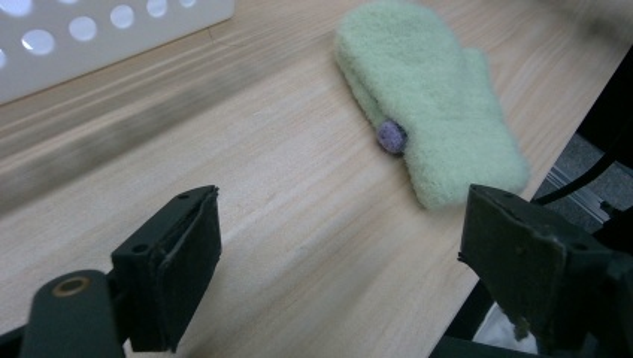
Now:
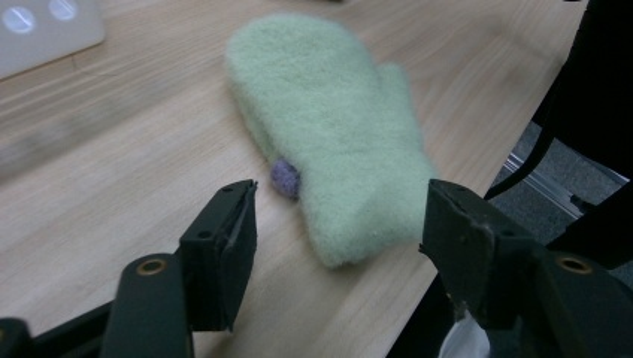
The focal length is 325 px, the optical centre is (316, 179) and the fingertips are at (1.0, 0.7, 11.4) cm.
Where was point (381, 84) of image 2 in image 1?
[466, 65]
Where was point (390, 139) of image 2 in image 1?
[478, 111]
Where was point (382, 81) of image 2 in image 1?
[467, 63]
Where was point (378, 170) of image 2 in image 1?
[470, 135]
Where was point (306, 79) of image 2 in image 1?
[408, 56]
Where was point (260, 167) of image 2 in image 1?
[364, 129]
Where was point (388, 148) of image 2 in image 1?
[477, 118]
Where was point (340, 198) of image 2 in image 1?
[442, 153]
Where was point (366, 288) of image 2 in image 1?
[454, 234]
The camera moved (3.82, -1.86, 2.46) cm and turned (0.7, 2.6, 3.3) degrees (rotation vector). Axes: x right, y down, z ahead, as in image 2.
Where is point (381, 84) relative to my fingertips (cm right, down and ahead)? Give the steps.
Same point in image 1: (466, 65)
Lens distortion: small
With the camera's turn undone = (466, 65) rotated by (-0.7, -2.6, -3.3) degrees = (441, 64)
Parallax in x = 441 − 381 = 60 px
Pixels from centre = 441 − 316 = 125 px
Depth = (focal length × move right − pixels from centre × move ahead) ÷ parallax = (325 × 3.82 − 125 × 2.46) ÷ 60 = (1241.5 − 307.5) ÷ 60 = 934 ÷ 60 = 15.6 cm
Right of the camera = (x − centre x) × depth ÷ focal length = (381 − 316) × 15.6 ÷ 325 = 3.1 cm
Down from the camera = (y − centre y) × depth ÷ focal length = (84 − 179) × 15.6 ÷ 325 = -4.6 cm
From the fingertips = (right, down, depth) − fingertips = (3.1, -4.6, 15.6) − (1.0, 0.7, 11.4) = (2.1, -5.3, 4.2) cm
Between the fingers? no
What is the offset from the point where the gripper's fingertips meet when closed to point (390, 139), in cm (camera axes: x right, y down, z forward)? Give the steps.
Same point in image 1: (478, 111)
Lens distortion: small
With the camera's turn undone = (478, 111) rotated by (-0.7, -2.6, -3.3) degrees = (456, 108)
Parallax in x = 456 − 390 = 66 px
Pixels from centre = 456 − 316 = 140 px
Depth = (focal length × move right − pixels from centre × move ahead) ÷ parallax = (325 × 3.82 − 140 × 2.46) ÷ 66 = (1241.5 − 344.4) ÷ 66 = 897.1 ÷ 66 = 13.6 cm
Right of the camera = (x − centre x) × depth ÷ focal length = (390 − 316) × 13.6 ÷ 325 = 3.1 cm
Down from the camera = (y − centre y) × depth ÷ focal length = (139 − 179) × 13.6 ÷ 325 = -1.7 cm
From the fingertips = (right, down, depth) − fingertips = (3.1, -1.7, 13.6) − (1.0, 0.7, 11.4) = (2.1, -2.4, 2.2) cm
Between the fingers? no
